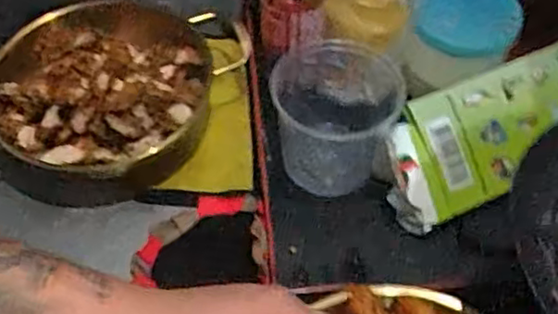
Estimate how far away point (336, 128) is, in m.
0.585
